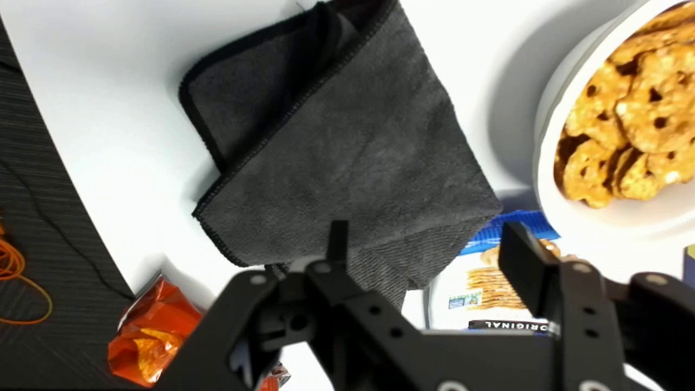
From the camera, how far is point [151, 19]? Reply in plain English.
It's roughly 20.1cm from the lens.

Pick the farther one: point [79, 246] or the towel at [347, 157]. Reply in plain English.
That would be point [79, 246].

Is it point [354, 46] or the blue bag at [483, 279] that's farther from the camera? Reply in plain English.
My answer is the blue bag at [483, 279].

